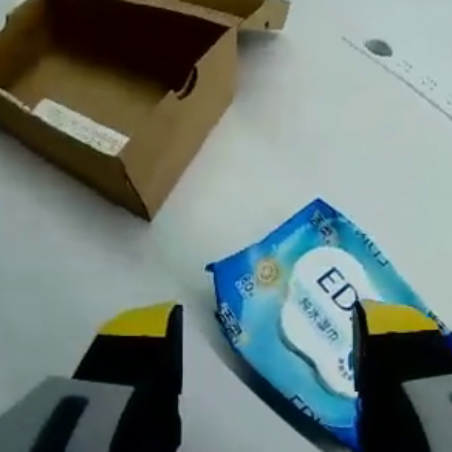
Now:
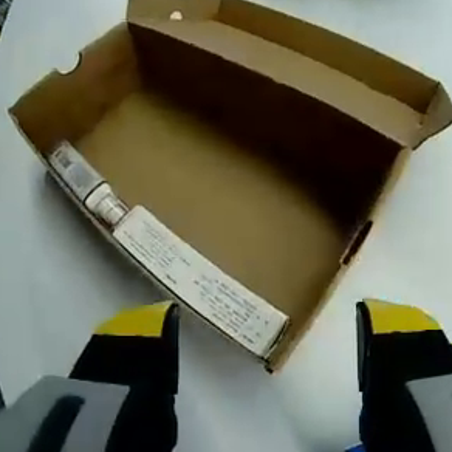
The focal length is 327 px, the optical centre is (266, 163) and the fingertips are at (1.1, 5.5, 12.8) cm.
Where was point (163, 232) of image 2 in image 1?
[64, 109]
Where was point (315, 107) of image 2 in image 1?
[170, 16]
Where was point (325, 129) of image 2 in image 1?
[180, 32]
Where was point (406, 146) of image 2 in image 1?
[231, 26]
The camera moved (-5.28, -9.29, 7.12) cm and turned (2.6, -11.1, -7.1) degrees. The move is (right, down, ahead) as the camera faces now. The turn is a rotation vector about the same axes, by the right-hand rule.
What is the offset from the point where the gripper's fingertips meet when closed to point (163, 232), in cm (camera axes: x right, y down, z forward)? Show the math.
In image 1: (64, 109)
Lens distortion: too large to triangulate
Depth ~ 18.8 cm
Right of the camera ~ -6.2 cm
Down from the camera ~ 4.2 cm
From the fingertips = (right, down, depth) - fingertips = (-6.2, 4.2, 18.8) - (1.1, 5.5, 12.8) = (-7.3, -1.3, 6.0) cm
Between the fingers? no
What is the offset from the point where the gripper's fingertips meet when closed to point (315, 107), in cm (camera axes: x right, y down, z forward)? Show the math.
In image 1: (170, 16)
Lens distortion: too large to triangulate
Depth ~ 22.5 cm
Right of the camera = (x - centre x) * depth / focal length = (315 - 266) * 22.5 / 327 = 3.4 cm
Down from the camera = (y - centre y) * depth / focal length = (107 - 163) * 22.5 / 327 = -3.9 cm
From the fingertips = (right, down, depth) - fingertips = (3.4, -3.9, 22.5) - (1.1, 5.5, 12.8) = (2.3, -9.4, 9.7) cm
Between the fingers? no
